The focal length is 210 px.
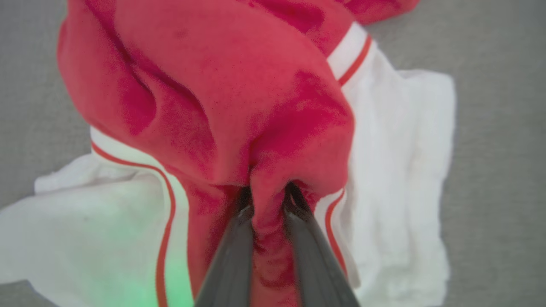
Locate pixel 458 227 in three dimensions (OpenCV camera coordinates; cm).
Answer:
(11.3, 4.8, 12.3)

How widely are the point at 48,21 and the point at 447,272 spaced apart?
0.35 m

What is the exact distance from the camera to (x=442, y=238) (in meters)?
0.12

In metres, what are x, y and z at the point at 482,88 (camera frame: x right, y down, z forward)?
(0.145, -0.042, 0.138)

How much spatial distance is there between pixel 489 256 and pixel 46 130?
1.010 ft

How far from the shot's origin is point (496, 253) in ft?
0.40

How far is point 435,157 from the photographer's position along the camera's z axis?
0.13 meters

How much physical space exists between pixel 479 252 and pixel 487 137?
73 mm

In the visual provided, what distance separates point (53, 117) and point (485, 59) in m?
0.32

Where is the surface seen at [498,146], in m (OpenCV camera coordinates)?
(0.148, -0.002, 0.130)

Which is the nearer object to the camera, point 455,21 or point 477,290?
point 477,290

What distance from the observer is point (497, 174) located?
0.418ft

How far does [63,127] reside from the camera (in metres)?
0.14

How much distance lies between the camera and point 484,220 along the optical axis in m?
0.12

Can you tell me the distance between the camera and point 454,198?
0.12 meters

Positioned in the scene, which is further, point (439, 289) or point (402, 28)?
point (402, 28)

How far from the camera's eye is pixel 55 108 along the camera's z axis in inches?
5.80

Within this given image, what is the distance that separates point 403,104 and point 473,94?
0.06 metres

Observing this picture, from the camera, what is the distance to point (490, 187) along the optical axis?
0.13 m

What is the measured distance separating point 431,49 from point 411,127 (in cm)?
6.3

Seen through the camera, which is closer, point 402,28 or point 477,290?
point 477,290
